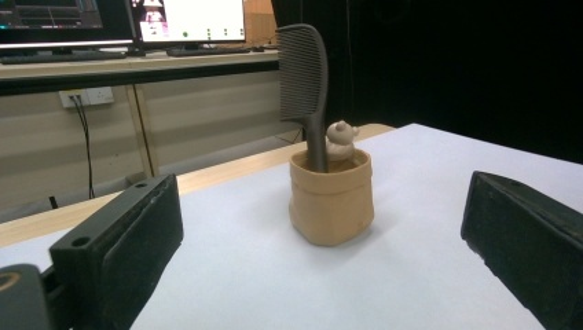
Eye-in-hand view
Question: Which is closest to the camera between the tan pot located at x=332, y=200 and the comb located at x=304, y=83? Answer in a sentence.
Answer: Weighing the tan pot located at x=332, y=200 against the comb located at x=304, y=83 for camera distance, the nearer is the tan pot.

Question: Would you say point x=69, y=209 or point x=323, y=195 is farther from the camera? Answer in a sentence.
Answer: Of the pair point x=69, y=209 and point x=323, y=195, the one farther out is point x=69, y=209.

Question: Tell me the distance from the viewpoint to point x=153, y=29. Answer in inches. Answer in a sentence.
Answer: Seen from the camera, point x=153, y=29 lies at a depth of 56.4 inches.

Question: From where the camera sits, does point x=426, y=35 lie nearer than point x=308, y=134?
Answer: No

